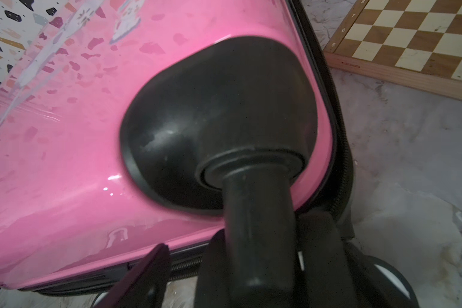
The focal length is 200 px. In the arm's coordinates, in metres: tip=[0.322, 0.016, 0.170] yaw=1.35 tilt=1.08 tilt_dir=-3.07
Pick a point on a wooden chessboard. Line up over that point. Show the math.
Wooden chessboard: pixel (423, 31)
Going straight down, the gripper lands at: (256, 254)
Gap right in the image ≈ 0.151 m
Gap up in the image ≈ 0.208 m
Image right, in the arm's axes = (cos(yaw), sin(yaw)) = (cos(1.35), sin(1.35)) = (0.219, 0.976)
Image up, in the arm's axes = (-sin(yaw), cos(yaw)) = (-0.976, 0.219)
Move = gap right × image right + gap up × image up = 0.151 × (0.219, 0.976) + 0.208 × (-0.976, 0.219) = (-0.170, 0.193) m
New position = tip + move = (0.322, 0.016) + (-0.170, 0.193) = (0.152, 0.209) m
Length of the move = √((-0.170)² + 0.193²) = 0.257 m
Lined up before moving (within 0.02 m)? 0.257 ≥ 0.02, so no
